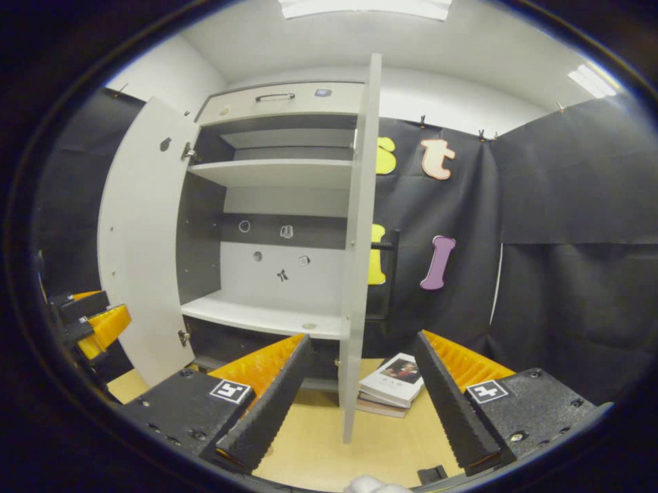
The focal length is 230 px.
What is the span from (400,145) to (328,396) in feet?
4.30

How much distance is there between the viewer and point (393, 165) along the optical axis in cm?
100.0

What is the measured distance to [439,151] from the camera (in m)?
0.97

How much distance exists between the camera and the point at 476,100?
3.079 ft

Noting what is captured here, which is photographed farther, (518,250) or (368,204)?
(518,250)

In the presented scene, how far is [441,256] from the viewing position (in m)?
0.97

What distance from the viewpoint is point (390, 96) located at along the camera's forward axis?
3.295 ft

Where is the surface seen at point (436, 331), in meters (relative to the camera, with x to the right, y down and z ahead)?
(0.554, 0.513, 0.973)

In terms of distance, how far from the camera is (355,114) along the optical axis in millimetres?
453

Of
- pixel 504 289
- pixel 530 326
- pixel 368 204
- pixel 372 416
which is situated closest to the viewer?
pixel 368 204

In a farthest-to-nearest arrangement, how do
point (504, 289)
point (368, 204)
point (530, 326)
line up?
point (504, 289)
point (530, 326)
point (368, 204)

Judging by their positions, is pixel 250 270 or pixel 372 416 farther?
pixel 250 270

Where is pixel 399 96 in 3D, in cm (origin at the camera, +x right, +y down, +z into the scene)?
(38.9, -106.4, 100.1)

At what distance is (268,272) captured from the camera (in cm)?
78.5

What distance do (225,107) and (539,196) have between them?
1294 mm

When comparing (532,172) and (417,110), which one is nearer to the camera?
(532,172)

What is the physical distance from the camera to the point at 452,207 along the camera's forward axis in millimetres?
959

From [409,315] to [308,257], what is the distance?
617mm

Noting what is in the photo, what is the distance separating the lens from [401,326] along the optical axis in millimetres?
992

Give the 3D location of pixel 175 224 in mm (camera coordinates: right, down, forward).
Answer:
(-417, -67, 480)

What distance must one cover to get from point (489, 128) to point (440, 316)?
1365 millimetres

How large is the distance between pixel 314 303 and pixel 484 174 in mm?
1147

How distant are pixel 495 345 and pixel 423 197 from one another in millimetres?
1028
